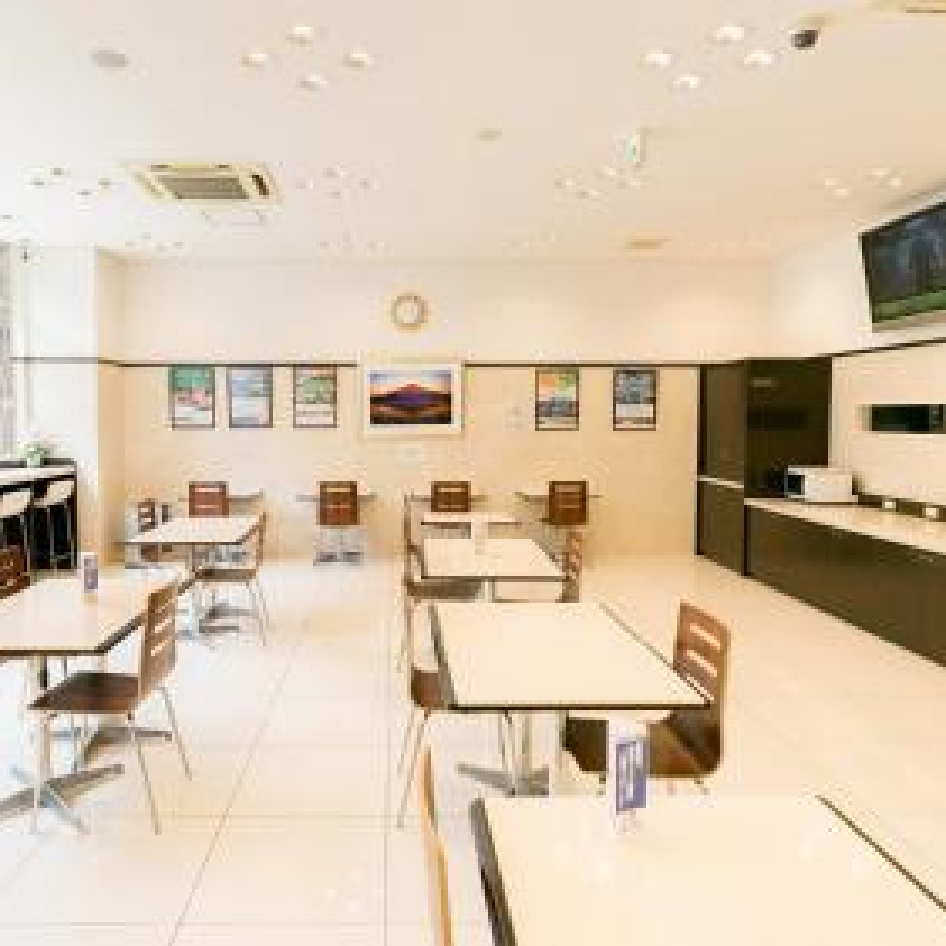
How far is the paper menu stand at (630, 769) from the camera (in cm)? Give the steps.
Edge pixels: (627, 720), (627, 833)
Physical size ≈ 22.3 cm
Apparent size = 833 - 720 = 113 px
Focal length ≈ 820 px
Depth = focal length * physical size / apparent size = 820 * 22.3 / 113 = 161.8 cm
